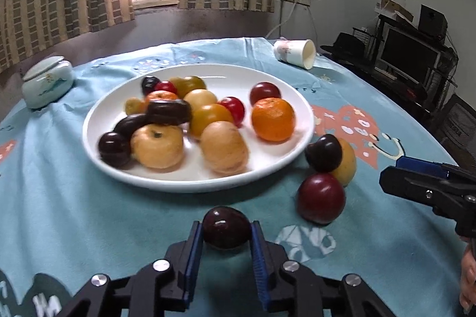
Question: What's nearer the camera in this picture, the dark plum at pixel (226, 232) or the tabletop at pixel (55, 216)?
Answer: dark plum

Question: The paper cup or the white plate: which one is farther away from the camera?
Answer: paper cup

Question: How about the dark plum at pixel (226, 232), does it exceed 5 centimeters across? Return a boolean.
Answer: false

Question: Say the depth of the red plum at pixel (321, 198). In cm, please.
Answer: 13.2

